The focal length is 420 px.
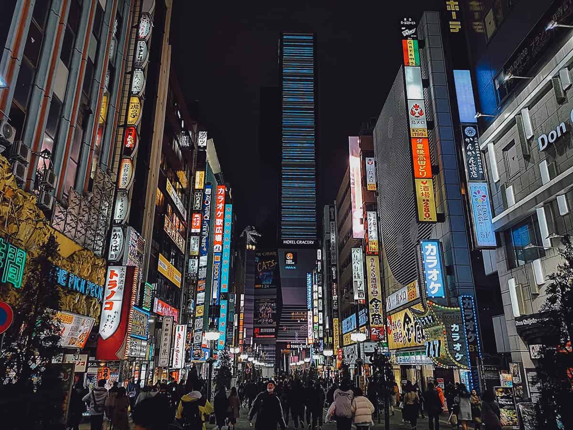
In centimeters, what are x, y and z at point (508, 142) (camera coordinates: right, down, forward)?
(1019, -332, 1911)

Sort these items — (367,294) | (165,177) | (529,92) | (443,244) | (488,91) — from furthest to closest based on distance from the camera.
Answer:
(367,294)
(165,177)
(443,244)
(488,91)
(529,92)

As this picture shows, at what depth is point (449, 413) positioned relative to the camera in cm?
2455

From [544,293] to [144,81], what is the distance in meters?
24.0

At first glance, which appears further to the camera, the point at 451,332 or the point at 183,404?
the point at 451,332

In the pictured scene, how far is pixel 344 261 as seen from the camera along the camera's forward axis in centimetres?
6450

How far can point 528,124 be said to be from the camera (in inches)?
682

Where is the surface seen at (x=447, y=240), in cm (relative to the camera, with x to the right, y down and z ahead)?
(1051, 164, 2728)

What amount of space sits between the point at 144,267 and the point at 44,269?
69.4 feet

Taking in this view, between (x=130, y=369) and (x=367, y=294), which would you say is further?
(x=367, y=294)

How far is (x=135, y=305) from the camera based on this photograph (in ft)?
80.4

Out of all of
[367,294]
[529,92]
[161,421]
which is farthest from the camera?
[367,294]

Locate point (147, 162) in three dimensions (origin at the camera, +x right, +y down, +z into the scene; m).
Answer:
(-10.26, -3.89, 30.72)

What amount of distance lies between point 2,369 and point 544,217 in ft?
57.1

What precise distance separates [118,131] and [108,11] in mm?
6455

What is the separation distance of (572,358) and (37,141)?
17.4 meters

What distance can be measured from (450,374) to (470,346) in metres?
3.69

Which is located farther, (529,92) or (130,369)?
(130,369)

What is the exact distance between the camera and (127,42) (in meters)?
26.2

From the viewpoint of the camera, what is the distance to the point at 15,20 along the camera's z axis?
1406 centimetres

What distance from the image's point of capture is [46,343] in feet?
29.5

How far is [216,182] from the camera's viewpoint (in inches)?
2859

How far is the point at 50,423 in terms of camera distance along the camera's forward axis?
7.31 meters
